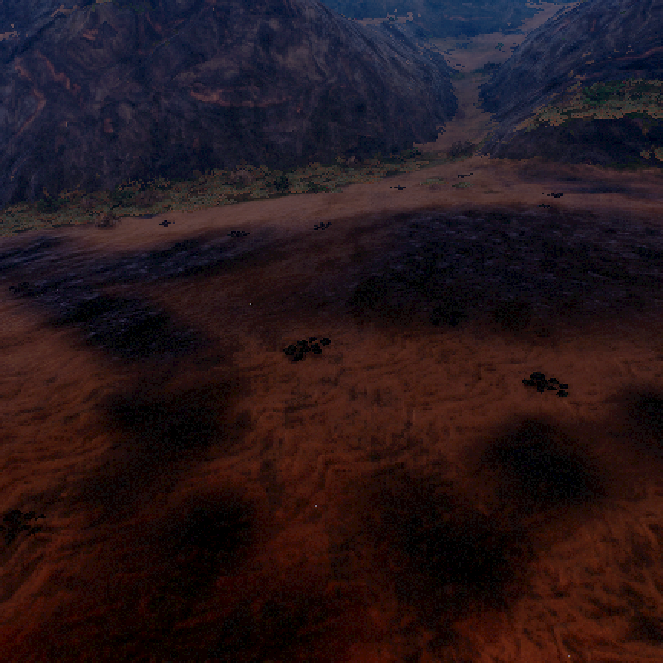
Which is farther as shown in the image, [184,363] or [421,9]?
[421,9]

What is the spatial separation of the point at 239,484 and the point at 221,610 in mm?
1425

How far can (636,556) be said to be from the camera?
4122mm

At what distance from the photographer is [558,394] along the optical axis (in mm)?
6312

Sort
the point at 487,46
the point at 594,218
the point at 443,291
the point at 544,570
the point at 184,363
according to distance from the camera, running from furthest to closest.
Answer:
the point at 487,46, the point at 594,218, the point at 443,291, the point at 184,363, the point at 544,570

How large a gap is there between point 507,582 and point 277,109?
24912mm

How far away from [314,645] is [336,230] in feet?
38.7

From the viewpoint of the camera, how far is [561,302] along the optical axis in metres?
8.80

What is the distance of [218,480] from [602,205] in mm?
13624

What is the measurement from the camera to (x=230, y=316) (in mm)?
9483

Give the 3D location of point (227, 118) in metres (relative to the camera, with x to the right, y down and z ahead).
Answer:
(-5.27, -10.79, 24.32)

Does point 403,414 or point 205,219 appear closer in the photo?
point 403,414

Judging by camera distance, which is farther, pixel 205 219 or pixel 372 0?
pixel 372 0

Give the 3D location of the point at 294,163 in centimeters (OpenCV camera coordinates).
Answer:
(-181, -829, 2370)

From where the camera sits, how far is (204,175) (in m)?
22.7

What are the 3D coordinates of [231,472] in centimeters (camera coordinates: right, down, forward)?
(-113, 159, 562)

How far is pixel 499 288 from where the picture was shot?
31.4 ft

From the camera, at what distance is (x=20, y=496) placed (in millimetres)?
5545

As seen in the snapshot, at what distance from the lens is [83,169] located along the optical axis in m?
22.4

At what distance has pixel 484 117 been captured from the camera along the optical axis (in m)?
29.3

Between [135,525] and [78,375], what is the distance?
373 cm

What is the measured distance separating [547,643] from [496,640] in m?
0.35

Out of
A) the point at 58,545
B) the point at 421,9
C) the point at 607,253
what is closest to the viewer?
the point at 58,545
